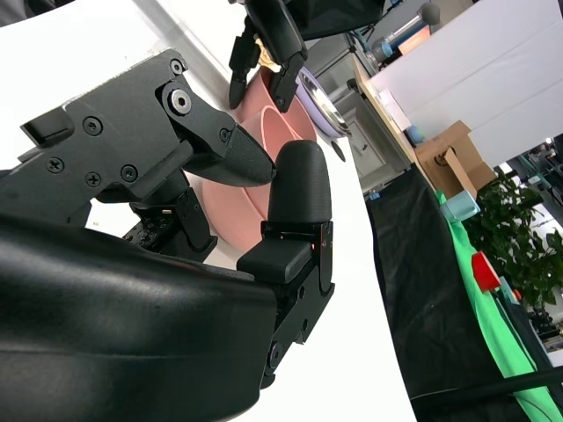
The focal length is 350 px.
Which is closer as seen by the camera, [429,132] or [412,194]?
[412,194]

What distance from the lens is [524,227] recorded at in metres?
3.514

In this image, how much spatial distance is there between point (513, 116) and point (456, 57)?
545 millimetres

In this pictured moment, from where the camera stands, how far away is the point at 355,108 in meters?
1.925

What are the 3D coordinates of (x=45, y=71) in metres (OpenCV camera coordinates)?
(-0.158, -0.094, 0.227)

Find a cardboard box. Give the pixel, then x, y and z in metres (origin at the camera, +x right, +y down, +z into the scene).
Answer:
(443, 156), at (0.887, -0.317, 1.916)

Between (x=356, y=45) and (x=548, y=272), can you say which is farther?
(x=548, y=272)

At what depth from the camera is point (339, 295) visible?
43.4 centimetres

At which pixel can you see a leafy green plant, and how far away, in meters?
(506, 227), 3.535 meters

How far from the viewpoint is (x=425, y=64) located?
204.6 centimetres

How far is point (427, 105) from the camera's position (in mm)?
2154

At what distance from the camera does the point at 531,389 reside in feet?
2.128

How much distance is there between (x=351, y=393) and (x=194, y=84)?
368 millimetres

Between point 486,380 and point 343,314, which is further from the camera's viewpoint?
point 486,380

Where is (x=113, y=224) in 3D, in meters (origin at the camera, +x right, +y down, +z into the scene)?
(-0.105, 0.007, 0.212)

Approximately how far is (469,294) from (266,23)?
0.706 meters

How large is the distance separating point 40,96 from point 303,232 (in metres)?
0.198

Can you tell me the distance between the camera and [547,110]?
2140mm

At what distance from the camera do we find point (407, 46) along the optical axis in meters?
2.584

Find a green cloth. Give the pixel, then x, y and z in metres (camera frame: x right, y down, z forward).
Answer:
(518, 357), at (0.493, 0.303, 0.720)
